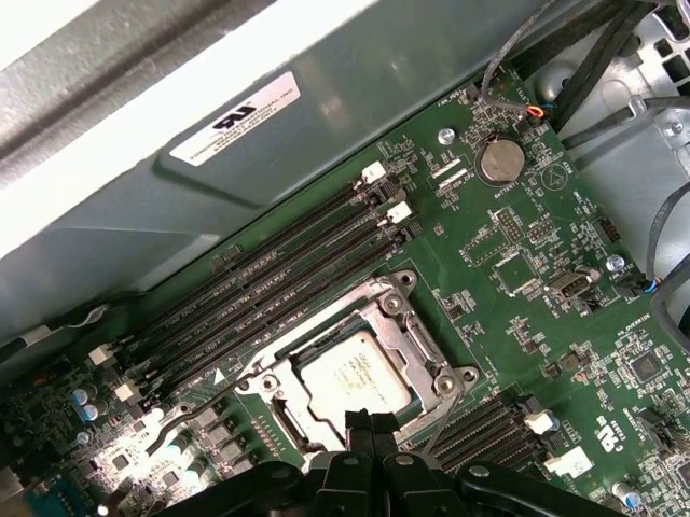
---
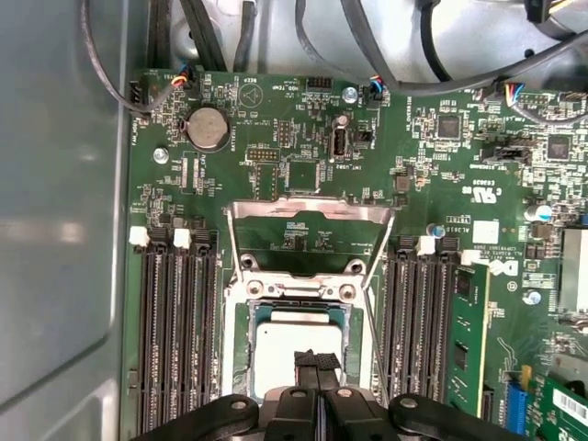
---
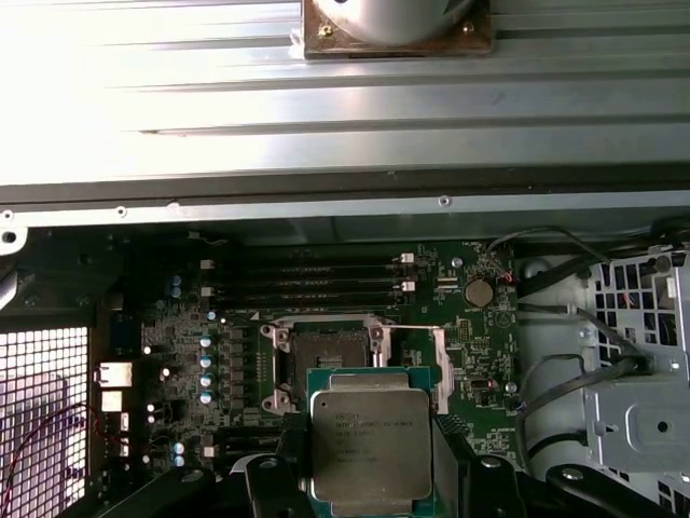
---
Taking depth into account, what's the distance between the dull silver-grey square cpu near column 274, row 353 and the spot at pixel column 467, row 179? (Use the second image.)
13.2 cm
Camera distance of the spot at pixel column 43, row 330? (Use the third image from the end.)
16.7 cm
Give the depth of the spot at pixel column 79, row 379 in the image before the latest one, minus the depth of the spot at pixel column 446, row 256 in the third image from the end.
-5.1 cm
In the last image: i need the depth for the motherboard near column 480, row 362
31.8 cm
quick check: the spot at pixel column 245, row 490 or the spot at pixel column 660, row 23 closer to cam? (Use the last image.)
the spot at pixel column 245, row 490
